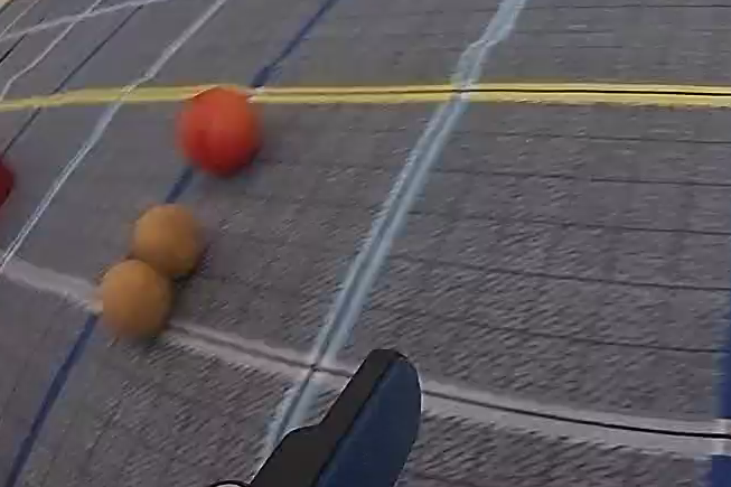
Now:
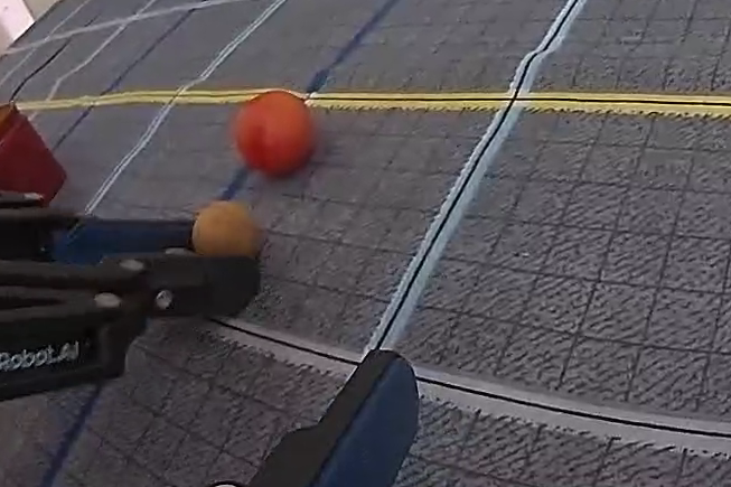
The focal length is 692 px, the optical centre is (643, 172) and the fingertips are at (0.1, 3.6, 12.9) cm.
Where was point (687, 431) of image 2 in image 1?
[638, 429]
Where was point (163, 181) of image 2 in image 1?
[111, 183]
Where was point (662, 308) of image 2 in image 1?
[610, 303]
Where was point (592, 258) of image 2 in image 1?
[538, 252]
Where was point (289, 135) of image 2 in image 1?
[234, 132]
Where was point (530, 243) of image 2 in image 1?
[476, 238]
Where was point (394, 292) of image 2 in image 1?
[339, 291]
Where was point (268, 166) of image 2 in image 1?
[213, 164]
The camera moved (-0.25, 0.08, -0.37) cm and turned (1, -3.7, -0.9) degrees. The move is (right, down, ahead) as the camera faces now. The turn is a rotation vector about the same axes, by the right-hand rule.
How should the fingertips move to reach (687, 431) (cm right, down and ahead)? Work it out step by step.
Match in image 1: (638, 429)
Lens distortion: small
Without the rotation = (638, 429) rotated by (-1, 3.7, 0.9) degrees = (679, 443)
Shift in y = 443 - 431 = 12 px
Pixels from centre = 443 - 172 = 271 px
Depth = (focal length * move down - pixels from centre * move ahead) / shift = (692 * 0.08 - 271 * (-0.37)) / 12 = (55.36 - (-100.27)) / 12 = 155.63 / 12 = 13.0 cm
Right of the camera ~ 0.9 cm
Down from the camera ~ 5.1 cm
From the fingertips = (right, down, depth) - fingertips = (0.9, 5.1, 13.0) - (0.1, 3.6, 12.9) = (0.8, 1.5, 0.1) cm
If I closed now, would that point be between the fingertips? maybe
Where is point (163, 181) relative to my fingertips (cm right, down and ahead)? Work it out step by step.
Match in image 1: (111, 183)
Lens distortion: too large to triangulate
Depth ~ 24.7 cm
Right of the camera ~ -20.8 cm
Down from the camera ~ 0.4 cm
From the fingertips = (right, down, depth) - fingertips = (-20.8, 0.4, 24.7) - (0.1, 3.6, 12.9) = (-20.9, -3.2, 11.8) cm
If I closed now, would that point be between the fingertips? no
